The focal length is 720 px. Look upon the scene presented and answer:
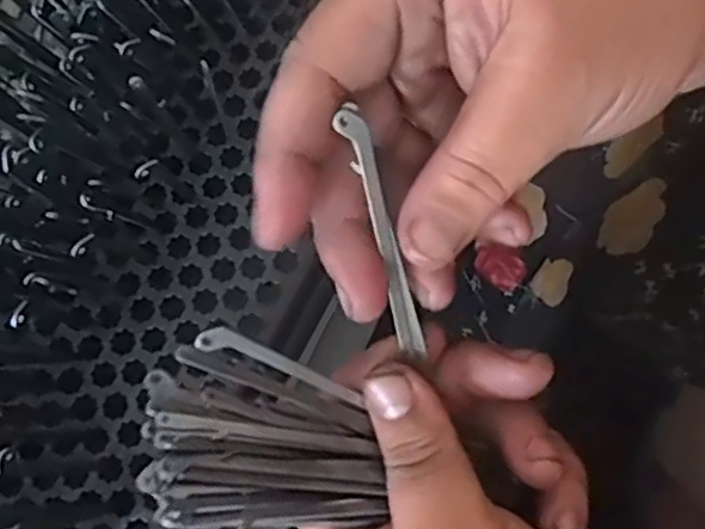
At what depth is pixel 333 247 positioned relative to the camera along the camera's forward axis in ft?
0.617

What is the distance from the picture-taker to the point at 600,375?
27.6cm

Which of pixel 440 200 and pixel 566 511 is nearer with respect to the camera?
pixel 440 200

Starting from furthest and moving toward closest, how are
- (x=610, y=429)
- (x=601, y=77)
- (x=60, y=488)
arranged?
(x=610, y=429) → (x=60, y=488) → (x=601, y=77)

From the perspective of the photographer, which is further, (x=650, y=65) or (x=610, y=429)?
(x=610, y=429)

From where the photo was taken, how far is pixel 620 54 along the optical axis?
163mm

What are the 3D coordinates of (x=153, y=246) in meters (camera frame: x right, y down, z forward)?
(-0.068, -0.006, 0.249)

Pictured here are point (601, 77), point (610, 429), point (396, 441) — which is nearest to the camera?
point (601, 77)

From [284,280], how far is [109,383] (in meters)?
0.080

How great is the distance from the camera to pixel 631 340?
10.68 inches

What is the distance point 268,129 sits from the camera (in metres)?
0.174

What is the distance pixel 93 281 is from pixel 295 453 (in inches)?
3.87

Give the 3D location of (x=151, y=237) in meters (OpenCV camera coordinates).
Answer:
(-0.068, -0.010, 0.249)

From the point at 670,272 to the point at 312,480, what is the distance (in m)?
0.158

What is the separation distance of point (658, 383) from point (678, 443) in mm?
23

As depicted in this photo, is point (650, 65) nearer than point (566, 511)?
Yes

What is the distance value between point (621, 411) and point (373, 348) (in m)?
0.108

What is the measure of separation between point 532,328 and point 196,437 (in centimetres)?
18.9

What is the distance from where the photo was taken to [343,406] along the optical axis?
208 millimetres

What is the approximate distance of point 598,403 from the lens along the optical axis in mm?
272

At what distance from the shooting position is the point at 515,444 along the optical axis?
208mm

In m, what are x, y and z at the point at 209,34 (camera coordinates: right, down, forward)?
(-0.052, -0.083, 0.260)

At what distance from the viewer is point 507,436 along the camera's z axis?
0.690ft
